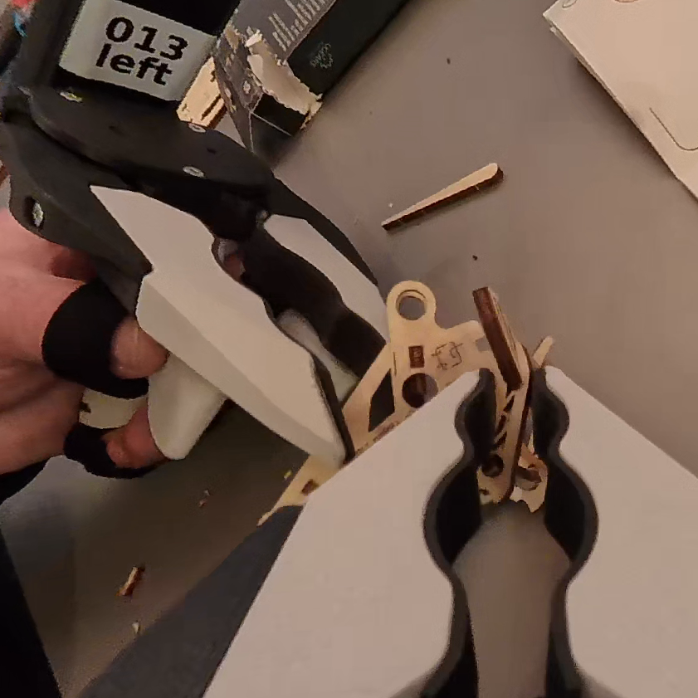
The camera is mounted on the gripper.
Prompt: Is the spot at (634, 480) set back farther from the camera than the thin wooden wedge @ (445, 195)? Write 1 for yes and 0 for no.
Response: 0

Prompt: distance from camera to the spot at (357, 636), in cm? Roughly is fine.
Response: 7 centimetres

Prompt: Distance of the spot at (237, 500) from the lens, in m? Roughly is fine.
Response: 0.26 metres

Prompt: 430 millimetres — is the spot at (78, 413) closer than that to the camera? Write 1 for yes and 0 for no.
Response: 1

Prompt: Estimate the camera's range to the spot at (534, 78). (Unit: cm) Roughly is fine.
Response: 25 centimetres

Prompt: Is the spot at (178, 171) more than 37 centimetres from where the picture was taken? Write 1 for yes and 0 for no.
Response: 0

